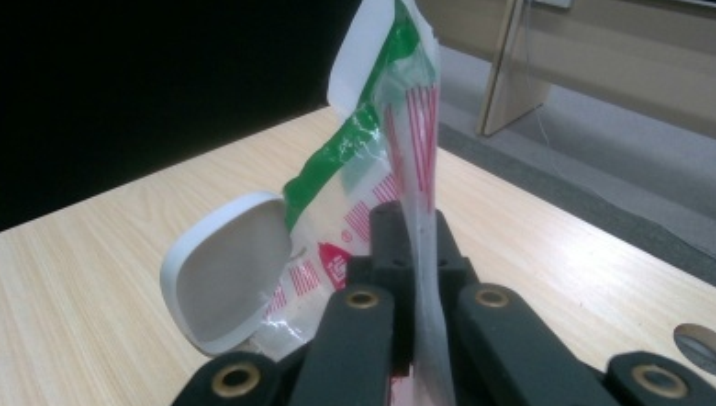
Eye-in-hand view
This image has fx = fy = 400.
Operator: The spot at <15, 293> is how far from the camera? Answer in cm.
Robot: The depth is 35.9 centimetres.
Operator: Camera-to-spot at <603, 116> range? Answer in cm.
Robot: That's 210.5 centimetres.
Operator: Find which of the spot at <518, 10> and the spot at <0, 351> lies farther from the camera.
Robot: The spot at <518, 10>, by depth.
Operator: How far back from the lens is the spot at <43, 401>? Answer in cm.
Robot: Roughly 28.9 centimetres.
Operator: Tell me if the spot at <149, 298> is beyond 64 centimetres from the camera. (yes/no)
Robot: no
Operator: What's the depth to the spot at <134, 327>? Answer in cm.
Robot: Maybe 33.5 centimetres.
